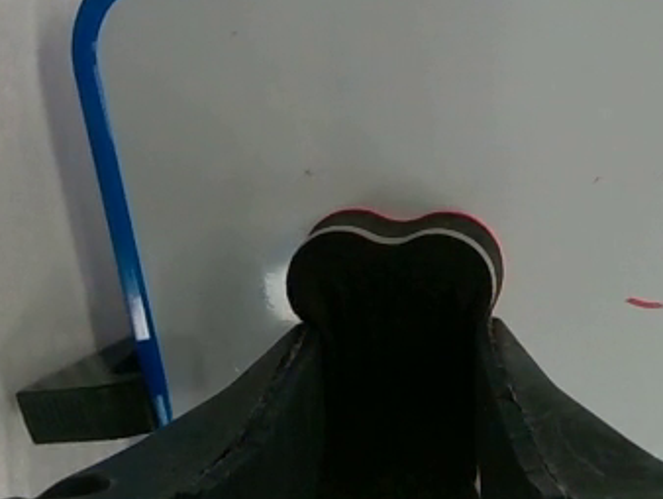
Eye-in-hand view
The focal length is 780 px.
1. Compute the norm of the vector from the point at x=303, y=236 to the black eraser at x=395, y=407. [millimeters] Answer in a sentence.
The estimated distance from the black eraser at x=395, y=407 to the point at x=303, y=236 is 42 millimeters.
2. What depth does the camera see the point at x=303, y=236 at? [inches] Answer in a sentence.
The range from the camera to the point at x=303, y=236 is 6.4 inches.
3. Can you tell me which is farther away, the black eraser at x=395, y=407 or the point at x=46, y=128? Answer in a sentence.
In terms of distance to the camera, between the black eraser at x=395, y=407 and the point at x=46, y=128 the larger belongs to the point at x=46, y=128.
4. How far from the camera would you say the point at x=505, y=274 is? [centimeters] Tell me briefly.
The point at x=505, y=274 sits 15.4 centimeters from the camera.
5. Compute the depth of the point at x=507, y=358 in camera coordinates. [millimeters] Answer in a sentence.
In this image, the depth of the point at x=507, y=358 is roughly 118 millimeters.
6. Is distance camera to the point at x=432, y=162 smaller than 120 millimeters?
no
